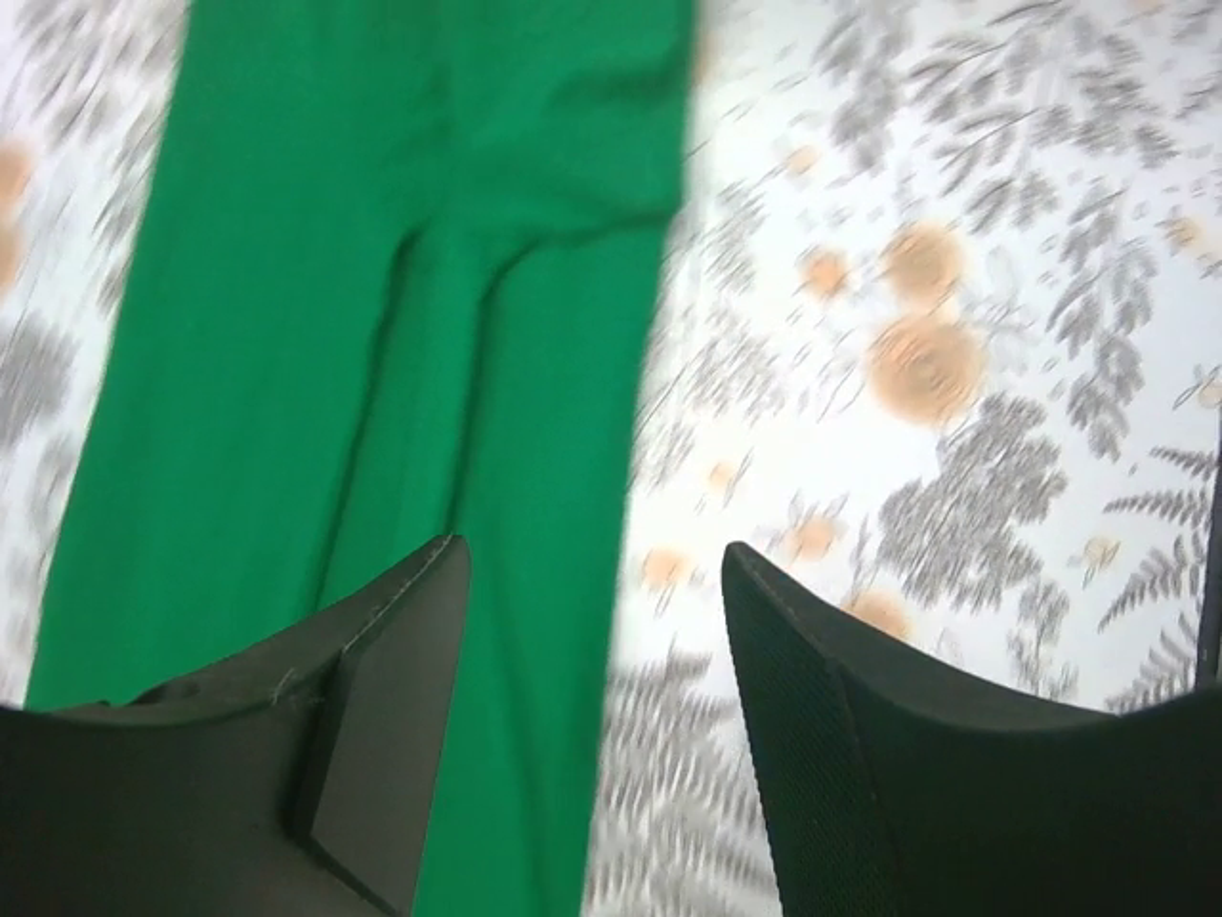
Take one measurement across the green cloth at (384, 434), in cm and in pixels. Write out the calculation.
Actual size ≈ 22.5 cm
Endpoints: (101, 394), (624, 468)
Size in pixels = √((624 - 101)² + (468 - 394)²) = 528 px
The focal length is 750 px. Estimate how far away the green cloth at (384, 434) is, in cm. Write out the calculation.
Depth = focal length · actual size / size in pixels = 750 · 22.5 / 528 = 32.0 cm
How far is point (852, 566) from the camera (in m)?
0.283
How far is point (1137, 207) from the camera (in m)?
0.288
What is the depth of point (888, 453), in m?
0.286
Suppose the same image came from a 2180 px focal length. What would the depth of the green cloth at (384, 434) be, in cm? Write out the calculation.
Depth = focal length · actual size / size in pixels = 2180 · 22.5 / 528 = 92.9 cm
